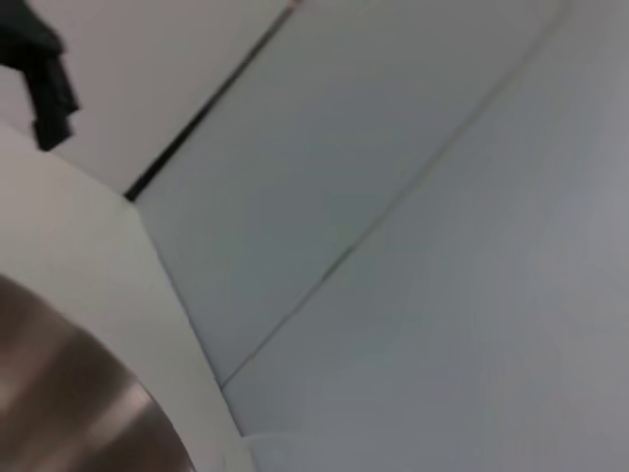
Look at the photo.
Q1. How far is the bowl at x=69, y=394 from where the picture was taken?
A1. 30.7 cm

Q2. Tell me how far into the scene the grey panelled wall at x=413, y=225 sits, measured from the camera.
A2. 56.0 cm

Q3. Estimate how far from the lens point x=308, y=288 is.
A3. 60.8 cm

Q4. Depth of point x=170, y=79 from the viewer?
A4. 84.3 cm

Q5. From the camera, how far is point x=54, y=225?
A5. 63.4 cm

Q6. Quick one: point x=185, y=305 nearer the lens than point x=495, y=405? Yes or no?
A6. No

